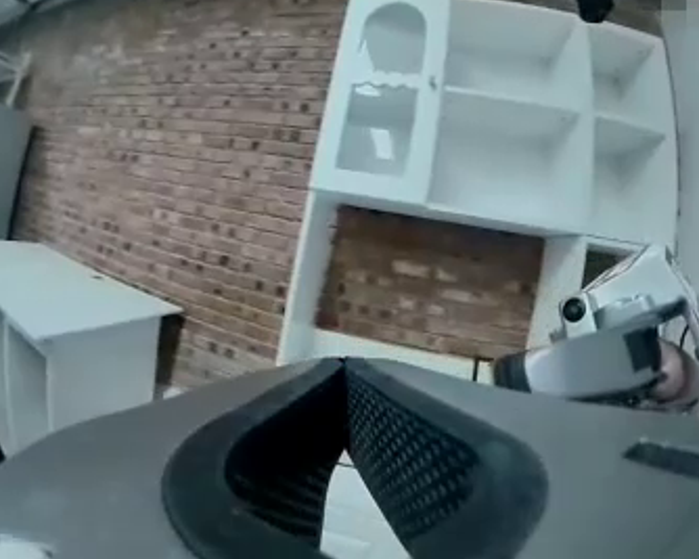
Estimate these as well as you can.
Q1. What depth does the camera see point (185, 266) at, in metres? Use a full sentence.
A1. Looking through the camera, point (185, 266) is about 1.244 metres away.

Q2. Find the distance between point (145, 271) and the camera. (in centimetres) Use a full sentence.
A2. The z-distance from the camera to point (145, 271) is 128.7 centimetres.

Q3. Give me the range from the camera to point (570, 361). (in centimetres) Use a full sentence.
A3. Looking through the camera, point (570, 361) is about 10.9 centimetres away.

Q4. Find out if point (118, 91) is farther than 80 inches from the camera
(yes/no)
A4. No

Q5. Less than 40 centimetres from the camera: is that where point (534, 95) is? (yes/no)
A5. No

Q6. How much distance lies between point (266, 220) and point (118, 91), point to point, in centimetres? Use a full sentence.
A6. The 3D distance between point (266, 220) and point (118, 91) comes to 120.0 centimetres.

